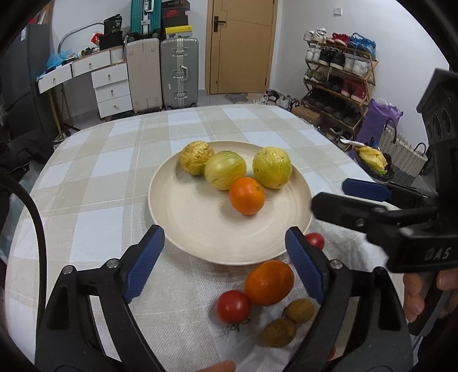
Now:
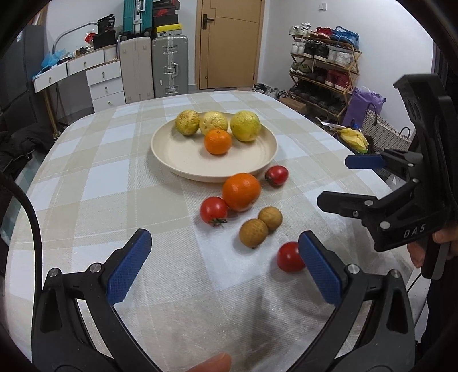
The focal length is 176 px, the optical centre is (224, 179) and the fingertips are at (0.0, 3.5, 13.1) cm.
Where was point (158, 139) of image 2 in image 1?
[158, 182]
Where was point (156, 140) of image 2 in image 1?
[156, 184]
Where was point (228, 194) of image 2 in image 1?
[251, 289]
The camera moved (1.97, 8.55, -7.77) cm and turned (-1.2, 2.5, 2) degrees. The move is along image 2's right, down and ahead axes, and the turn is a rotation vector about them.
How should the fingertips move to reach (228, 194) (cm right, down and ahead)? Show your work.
In image 1: (251, 289)
Lens distortion: too large to triangulate
Depth by eye: about 22.2 cm
Right of the camera = (x - centre x) * depth / focal length = (228 - 224) * 22.2 / 176 = 0.5 cm
Down from the camera = (y - centre y) * depth / focal length = (194 - 179) * 22.2 / 176 = 1.9 cm
Offset = (right, down, depth) - fingertips = (0.5, 1.9, 22.2) - (0.0, 3.5, 13.1) = (0.5, -1.6, 9.1) cm
Between the fingers? no
